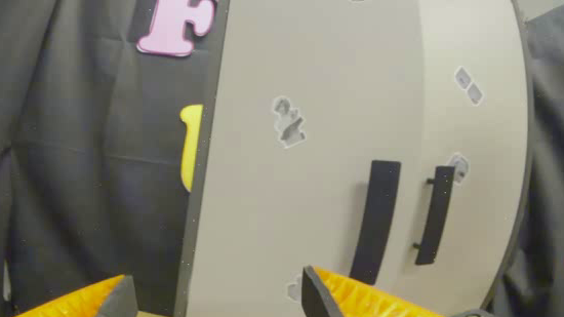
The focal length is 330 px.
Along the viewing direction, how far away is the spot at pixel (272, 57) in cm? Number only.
42.1
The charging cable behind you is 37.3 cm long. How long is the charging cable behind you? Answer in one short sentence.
The charging cable is 37.3 cm long.
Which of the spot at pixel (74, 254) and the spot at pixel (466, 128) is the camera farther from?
spot at pixel (74, 254)
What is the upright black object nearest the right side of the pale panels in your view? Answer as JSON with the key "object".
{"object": "handle"}
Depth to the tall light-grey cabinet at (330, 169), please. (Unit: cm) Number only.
41.5
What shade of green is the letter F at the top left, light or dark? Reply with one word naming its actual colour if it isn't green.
Pink
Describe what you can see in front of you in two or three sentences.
A pale grey cabinet-like unit with two upright black fittings and a few patchy grey marks fills most of the view. Dark cloth hangs on both sides, with colourful letter shapes on the left. Two orange gripper fingers with dark edges reach in from the bottom.
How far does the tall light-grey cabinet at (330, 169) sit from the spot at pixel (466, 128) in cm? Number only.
23.5
